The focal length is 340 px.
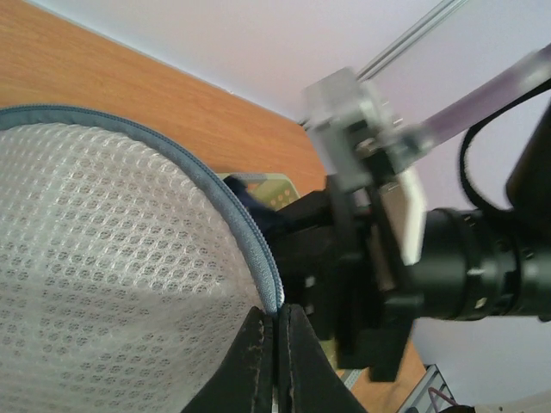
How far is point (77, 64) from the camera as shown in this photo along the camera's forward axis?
0.46 meters

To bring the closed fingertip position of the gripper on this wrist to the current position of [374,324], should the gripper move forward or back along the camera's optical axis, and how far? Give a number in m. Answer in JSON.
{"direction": "forward", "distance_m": 0.046}

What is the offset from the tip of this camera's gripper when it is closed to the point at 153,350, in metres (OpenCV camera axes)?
(-0.040, 0.014, 0.015)

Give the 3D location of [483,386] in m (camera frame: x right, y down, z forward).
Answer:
(0.448, 0.388, 0.709)

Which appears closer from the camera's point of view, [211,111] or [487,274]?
[487,274]

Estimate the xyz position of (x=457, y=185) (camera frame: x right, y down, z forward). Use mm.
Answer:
(422, -42, 764)

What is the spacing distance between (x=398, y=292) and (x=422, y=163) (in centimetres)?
76.7

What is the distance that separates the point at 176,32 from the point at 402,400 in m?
0.78

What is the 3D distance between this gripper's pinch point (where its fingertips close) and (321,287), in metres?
0.07

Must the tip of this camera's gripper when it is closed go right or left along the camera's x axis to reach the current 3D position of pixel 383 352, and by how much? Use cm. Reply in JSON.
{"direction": "right", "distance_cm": 4.8}

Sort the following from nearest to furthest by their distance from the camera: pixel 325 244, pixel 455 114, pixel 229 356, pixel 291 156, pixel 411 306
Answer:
pixel 229 356, pixel 455 114, pixel 411 306, pixel 325 244, pixel 291 156

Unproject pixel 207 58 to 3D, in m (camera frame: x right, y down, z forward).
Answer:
(-0.132, -0.292, 0.675)

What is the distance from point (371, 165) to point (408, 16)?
2.768 ft

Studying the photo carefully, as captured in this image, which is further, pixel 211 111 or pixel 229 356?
pixel 211 111

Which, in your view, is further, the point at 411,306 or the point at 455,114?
the point at 411,306

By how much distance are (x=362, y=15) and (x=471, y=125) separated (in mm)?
745

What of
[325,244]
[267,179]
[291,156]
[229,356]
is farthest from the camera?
[291,156]

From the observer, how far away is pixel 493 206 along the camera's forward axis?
0.17 m

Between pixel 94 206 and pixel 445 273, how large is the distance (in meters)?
0.15

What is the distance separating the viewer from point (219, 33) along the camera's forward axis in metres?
0.64

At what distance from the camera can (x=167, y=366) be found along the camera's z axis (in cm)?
10.9

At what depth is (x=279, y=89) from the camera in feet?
2.77

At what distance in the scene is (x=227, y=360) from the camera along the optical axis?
2.52 inches

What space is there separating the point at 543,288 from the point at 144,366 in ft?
0.57

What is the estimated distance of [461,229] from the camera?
0.17 meters

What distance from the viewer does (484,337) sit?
710mm

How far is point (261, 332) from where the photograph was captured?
7.6 cm
